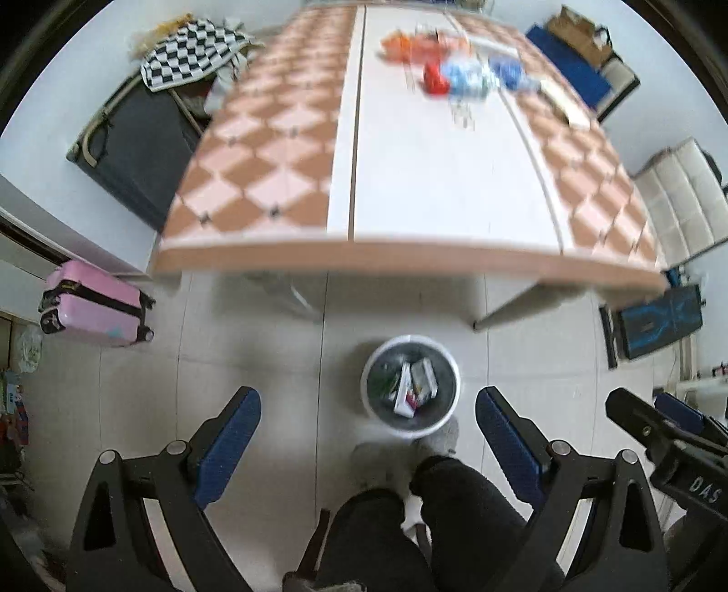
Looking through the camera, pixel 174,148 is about 0.739m away.
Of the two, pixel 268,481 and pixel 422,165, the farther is pixel 268,481.
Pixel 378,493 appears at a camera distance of 0.662m.
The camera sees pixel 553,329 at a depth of 0.943m.
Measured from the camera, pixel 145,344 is 0.916m away.
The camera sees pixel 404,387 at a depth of 0.763m.
